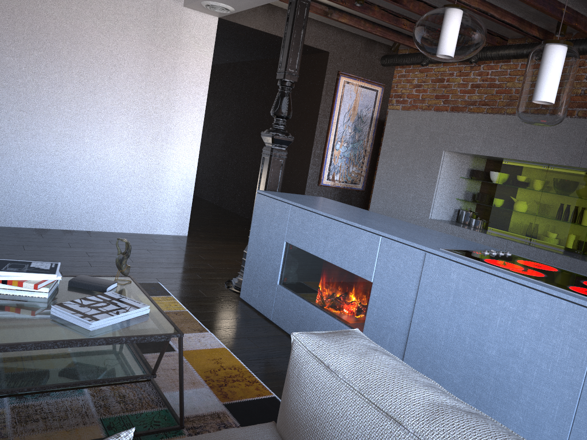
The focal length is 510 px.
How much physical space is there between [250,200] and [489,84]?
3720 millimetres

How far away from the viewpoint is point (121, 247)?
479 cm

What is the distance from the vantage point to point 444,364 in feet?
7.32

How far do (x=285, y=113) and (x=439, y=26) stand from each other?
1.67 m

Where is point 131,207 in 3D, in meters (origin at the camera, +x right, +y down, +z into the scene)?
(-1.72, -0.17, 5.40)

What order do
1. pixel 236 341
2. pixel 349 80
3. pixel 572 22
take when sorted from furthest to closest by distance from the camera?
pixel 349 80 > pixel 572 22 > pixel 236 341

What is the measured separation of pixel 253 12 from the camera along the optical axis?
223 inches

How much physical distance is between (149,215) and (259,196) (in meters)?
2.26

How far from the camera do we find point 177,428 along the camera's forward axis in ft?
6.57

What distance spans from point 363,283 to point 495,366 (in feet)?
2.83

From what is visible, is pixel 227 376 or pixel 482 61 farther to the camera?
pixel 482 61

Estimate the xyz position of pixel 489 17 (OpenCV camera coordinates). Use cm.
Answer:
(174, -183, 451)

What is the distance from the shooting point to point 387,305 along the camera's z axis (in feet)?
8.37

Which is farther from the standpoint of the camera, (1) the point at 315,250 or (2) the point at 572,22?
(2) the point at 572,22

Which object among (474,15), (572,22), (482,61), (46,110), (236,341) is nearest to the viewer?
(474,15)

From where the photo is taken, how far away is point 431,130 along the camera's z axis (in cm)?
537

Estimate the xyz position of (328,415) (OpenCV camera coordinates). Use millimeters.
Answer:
(88, 478, 1262)

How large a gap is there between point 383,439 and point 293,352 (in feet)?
1.38

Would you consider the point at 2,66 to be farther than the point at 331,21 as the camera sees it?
No

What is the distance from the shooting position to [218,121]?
8894mm

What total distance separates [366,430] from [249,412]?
1.20 meters

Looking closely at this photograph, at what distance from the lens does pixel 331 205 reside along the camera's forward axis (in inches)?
139

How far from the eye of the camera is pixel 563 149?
13.7 ft
